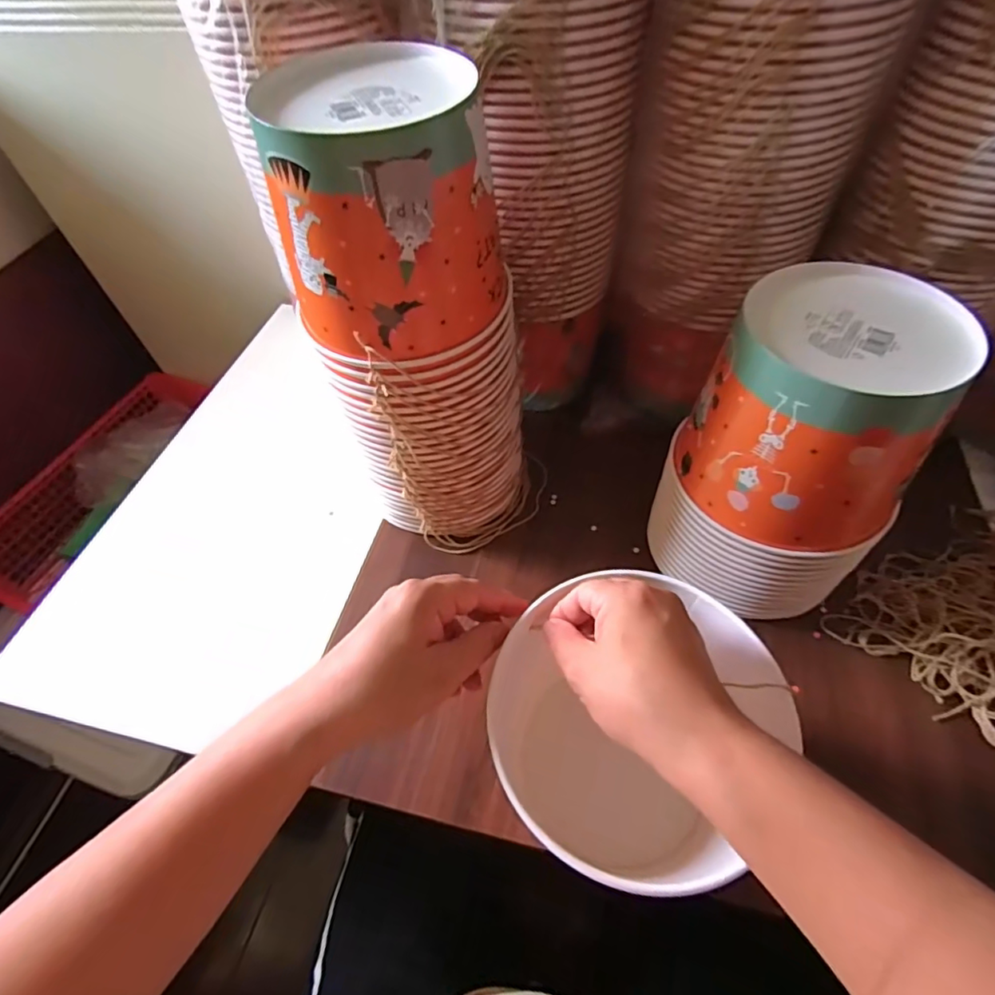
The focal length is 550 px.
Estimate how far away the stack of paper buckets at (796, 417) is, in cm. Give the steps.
Edges: (907, 274), (723, 605)
Physical size ≈ 28.2 cm
Size in pixels = √((907 − 723)² + (605 − 274)²) = 379 px
Depth = focal length × physical size ÷ size in pixels = 550 × 28.2 ÷ 379 = 40.9 cm
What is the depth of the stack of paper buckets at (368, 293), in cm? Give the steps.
Edges: (352, 43), (477, 547)
Physical size ≈ 41.8 cm
Size in pixels = √((477 − 352)² + (547 − 43)²) = 519 px
Depth = focal length × physical size ÷ size in pixels = 550 × 41.8 ÷ 519 = 44.3 cm
